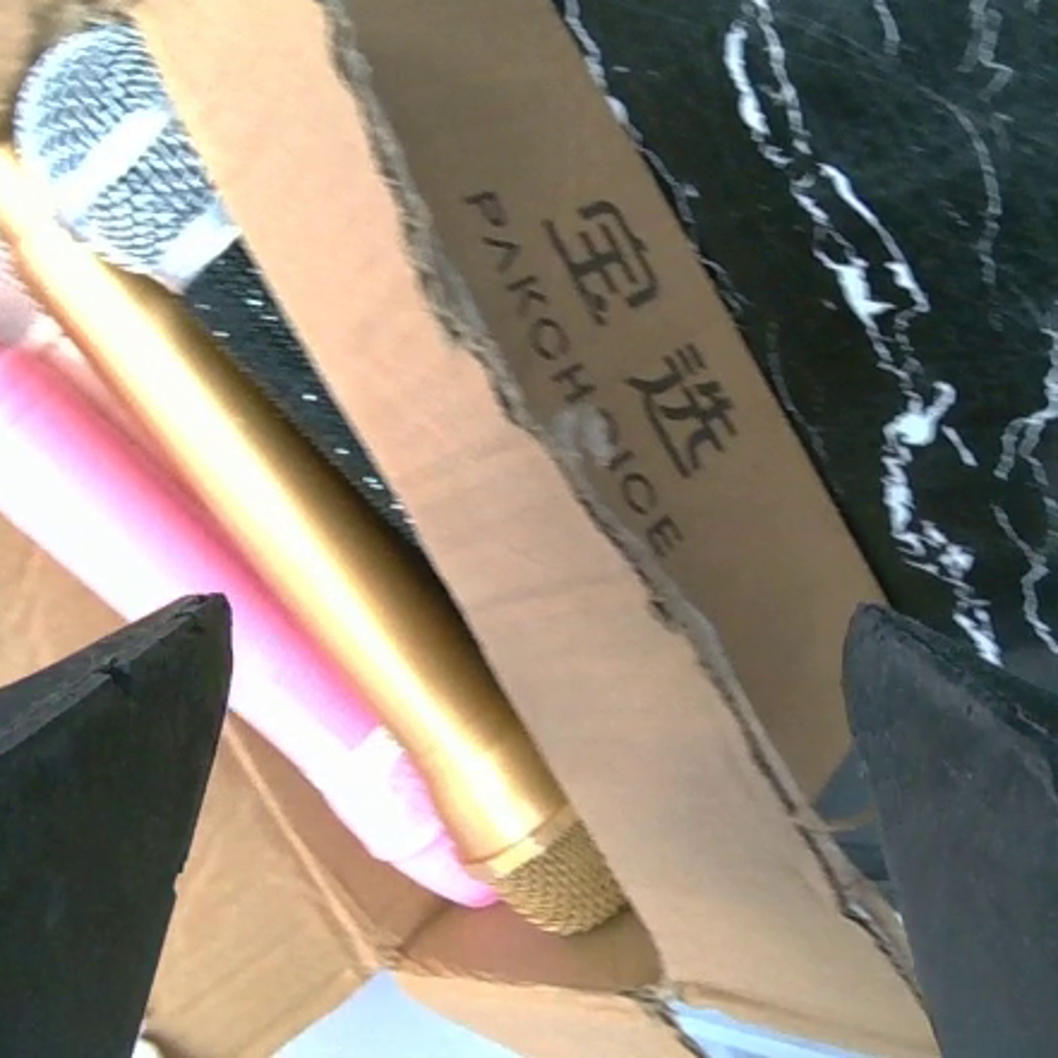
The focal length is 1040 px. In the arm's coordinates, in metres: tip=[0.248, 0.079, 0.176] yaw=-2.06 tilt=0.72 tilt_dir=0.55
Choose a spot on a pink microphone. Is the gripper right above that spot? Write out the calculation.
Pink microphone: pixel (13, 433)
Going straight down, the gripper lands at: (587, 572)
Gap right in the image ≈ -0.153 m
Gap up in the image ≈ -0.018 m (as if seen from straight overhead; perspective puts the point's pixel above the landing spot)
Image right, in the arm's axes = (cos(yaw), sin(yaw)) = (cos(-2.06), sin(-2.06)) = (-0.470, -0.883)
Image up, in the arm's axes = (-sin(yaw), cos(yaw)) = (0.883, -0.470)
Move = gap right × image right + gap up × image up = -0.153 × (-0.470, -0.883) + (-0.018) × (0.883, -0.470) = (0.056, 0.144) m
New position = tip + move = (0.248, 0.079) + (0.056, 0.144) = (0.304, 0.223) m
Distance to move = √(0.056² + 0.144²) = 0.155 m
Lined up (within 0.02 m)? 0.155 ≥ 0.02, so no
